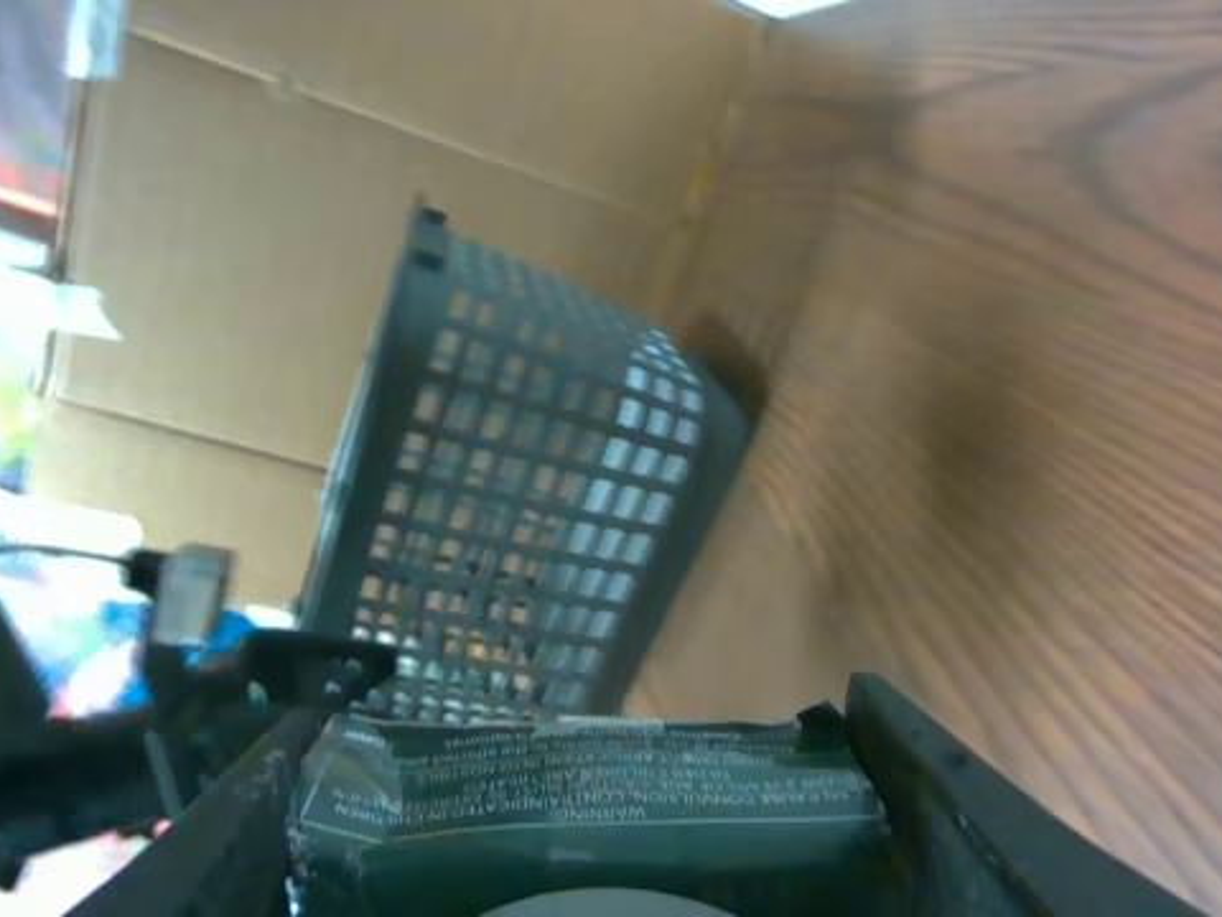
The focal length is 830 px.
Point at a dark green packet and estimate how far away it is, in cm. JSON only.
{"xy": [467, 818], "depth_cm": 7.3}
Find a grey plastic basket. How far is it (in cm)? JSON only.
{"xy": [546, 441], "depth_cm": 56.0}
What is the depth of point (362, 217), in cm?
87.3
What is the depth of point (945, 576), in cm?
38.1
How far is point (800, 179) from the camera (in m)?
0.638
